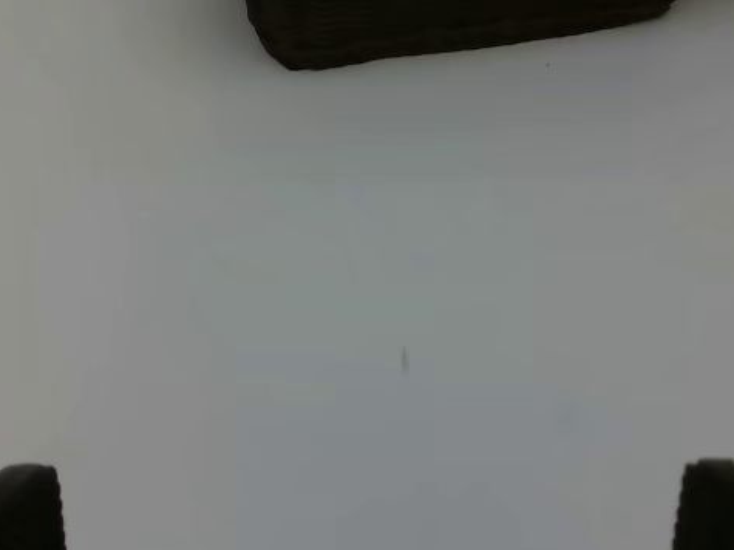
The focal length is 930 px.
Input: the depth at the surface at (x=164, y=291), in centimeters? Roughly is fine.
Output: Roughly 45 centimeters.
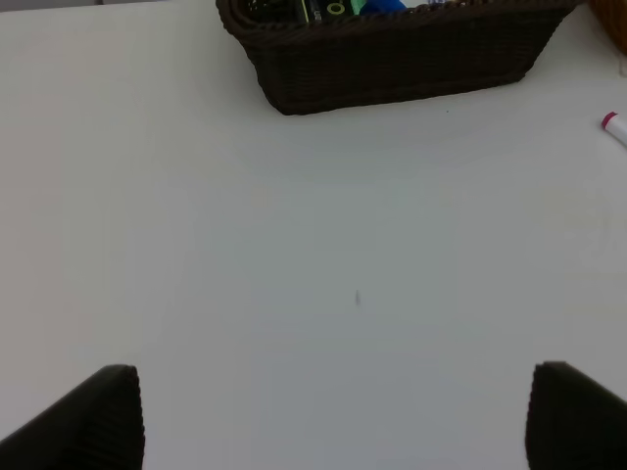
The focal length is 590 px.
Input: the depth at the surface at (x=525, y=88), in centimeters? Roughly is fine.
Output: Roughly 56 centimeters.
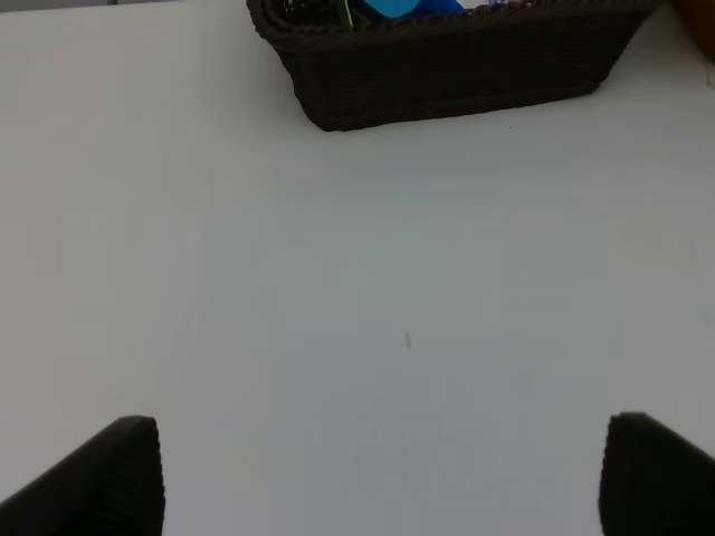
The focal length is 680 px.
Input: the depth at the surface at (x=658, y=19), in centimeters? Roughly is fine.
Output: Roughly 62 centimeters.
